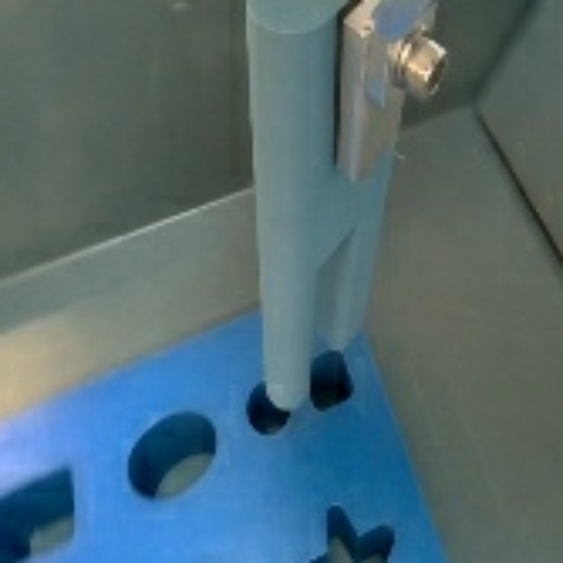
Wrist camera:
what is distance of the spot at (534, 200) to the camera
36.4 cm
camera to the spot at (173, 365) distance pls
28.8 cm
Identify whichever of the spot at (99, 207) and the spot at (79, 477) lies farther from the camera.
the spot at (99, 207)
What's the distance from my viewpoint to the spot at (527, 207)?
37.3 cm
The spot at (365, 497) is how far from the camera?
25.4 cm
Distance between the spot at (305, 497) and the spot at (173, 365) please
8.8 cm
